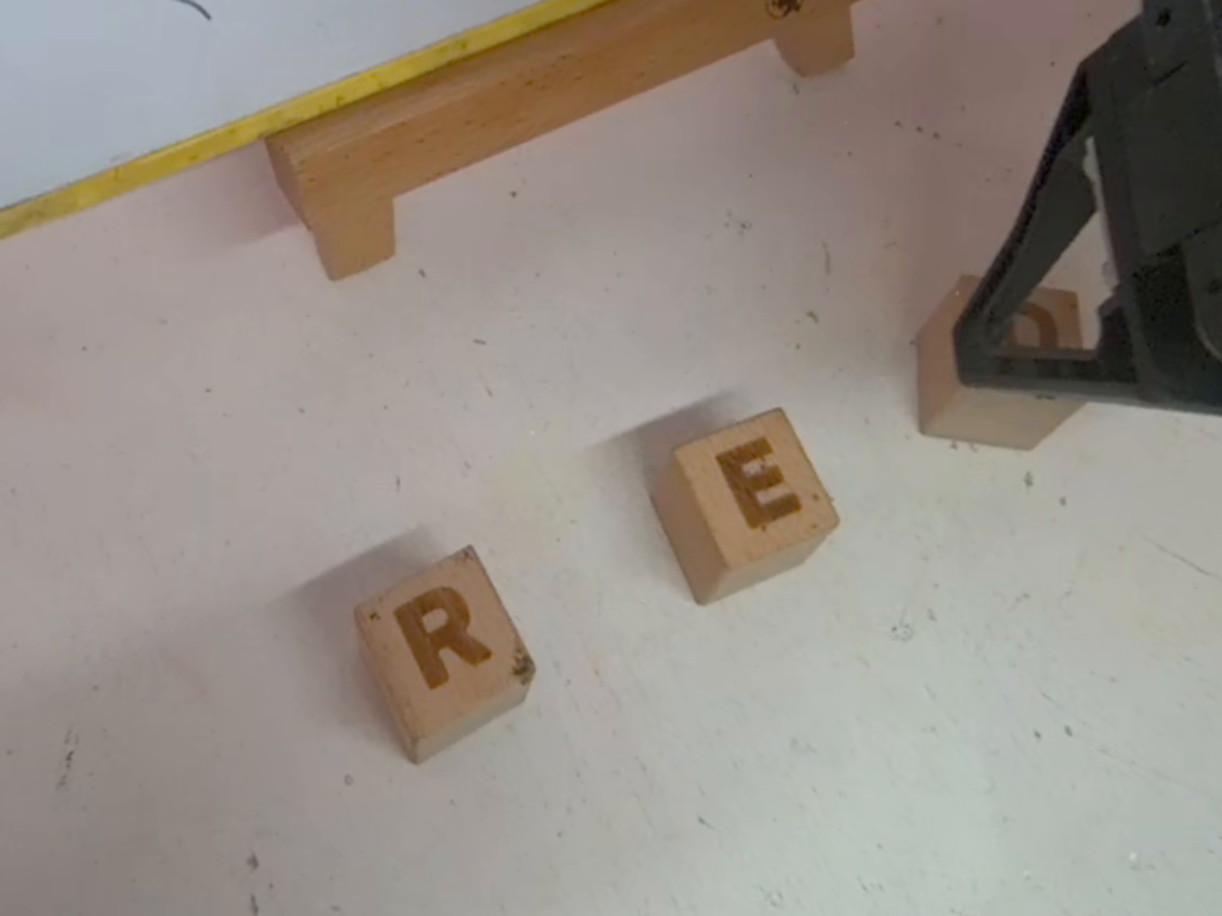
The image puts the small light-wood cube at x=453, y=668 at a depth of 23.7 centimetres.
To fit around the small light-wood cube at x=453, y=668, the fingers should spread 3.0 centimetres.
